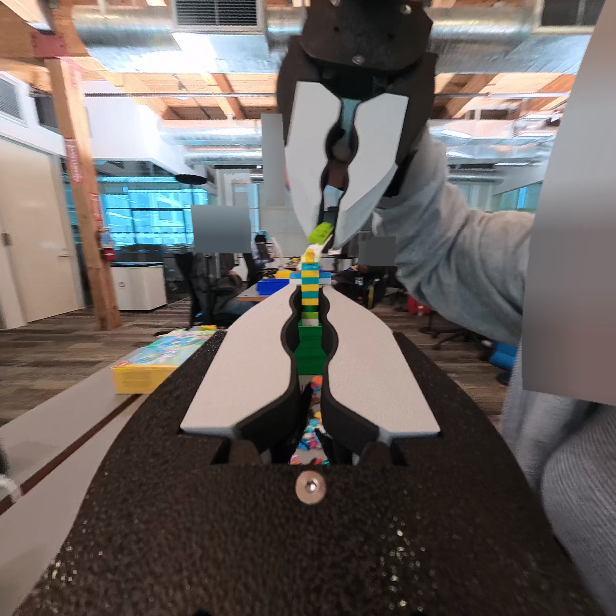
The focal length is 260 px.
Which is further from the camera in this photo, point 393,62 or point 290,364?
point 393,62

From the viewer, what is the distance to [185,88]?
4.032 m

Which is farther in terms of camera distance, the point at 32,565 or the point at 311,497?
the point at 32,565

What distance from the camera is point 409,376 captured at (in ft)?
0.255

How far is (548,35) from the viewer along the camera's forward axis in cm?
196.1

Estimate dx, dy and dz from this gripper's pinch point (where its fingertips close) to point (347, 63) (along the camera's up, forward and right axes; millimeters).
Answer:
(128, 2, 22)

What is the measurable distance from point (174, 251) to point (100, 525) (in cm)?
567.6

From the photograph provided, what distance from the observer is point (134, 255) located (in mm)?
4966

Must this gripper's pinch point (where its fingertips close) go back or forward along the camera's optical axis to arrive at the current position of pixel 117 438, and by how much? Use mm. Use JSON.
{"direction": "back", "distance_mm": 83}

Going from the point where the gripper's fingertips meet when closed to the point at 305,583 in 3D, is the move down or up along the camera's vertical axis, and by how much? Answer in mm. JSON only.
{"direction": "down", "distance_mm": 51}

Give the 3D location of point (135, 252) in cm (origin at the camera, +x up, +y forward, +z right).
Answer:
(107.1, 497.3, -331.2)

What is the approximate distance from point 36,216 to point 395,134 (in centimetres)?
536.4

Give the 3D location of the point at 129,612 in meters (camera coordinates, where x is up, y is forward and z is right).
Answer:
(-0.043, 0.036, -0.025)

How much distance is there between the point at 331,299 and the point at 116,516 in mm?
90

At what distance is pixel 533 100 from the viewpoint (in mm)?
4001

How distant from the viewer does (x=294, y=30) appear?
2.033 meters

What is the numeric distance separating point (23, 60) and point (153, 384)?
4.284m

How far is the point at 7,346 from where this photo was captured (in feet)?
8.965

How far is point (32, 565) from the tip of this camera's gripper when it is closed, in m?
0.388

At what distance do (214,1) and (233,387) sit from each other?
2973 millimetres

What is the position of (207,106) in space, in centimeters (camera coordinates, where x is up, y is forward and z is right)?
(355.5, 456.3, -177.0)

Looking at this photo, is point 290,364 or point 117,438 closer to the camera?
point 117,438

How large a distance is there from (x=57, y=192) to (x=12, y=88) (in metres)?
1.220

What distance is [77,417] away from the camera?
47.4 cm

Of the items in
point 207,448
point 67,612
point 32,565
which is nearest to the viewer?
point 67,612

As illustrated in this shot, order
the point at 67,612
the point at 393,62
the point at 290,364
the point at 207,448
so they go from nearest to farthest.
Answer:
the point at 67,612, the point at 207,448, the point at 290,364, the point at 393,62

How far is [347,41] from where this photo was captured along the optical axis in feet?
0.483
